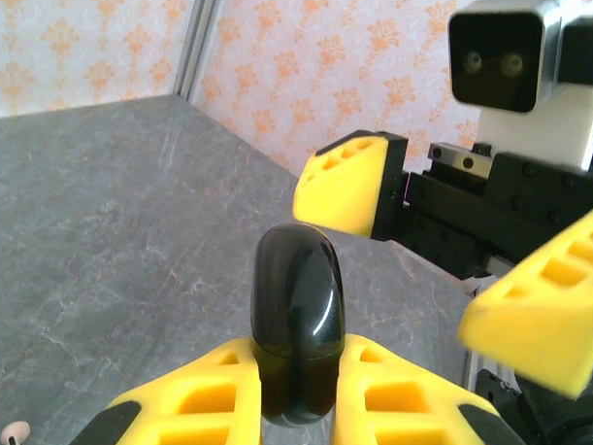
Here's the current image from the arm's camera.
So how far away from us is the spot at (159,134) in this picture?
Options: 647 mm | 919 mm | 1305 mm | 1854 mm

647 mm

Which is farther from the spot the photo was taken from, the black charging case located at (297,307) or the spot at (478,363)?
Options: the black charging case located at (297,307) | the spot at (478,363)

the spot at (478,363)

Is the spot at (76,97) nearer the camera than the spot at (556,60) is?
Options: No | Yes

No

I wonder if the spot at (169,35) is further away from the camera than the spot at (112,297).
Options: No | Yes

Yes

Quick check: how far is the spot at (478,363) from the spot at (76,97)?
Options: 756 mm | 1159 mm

756 mm

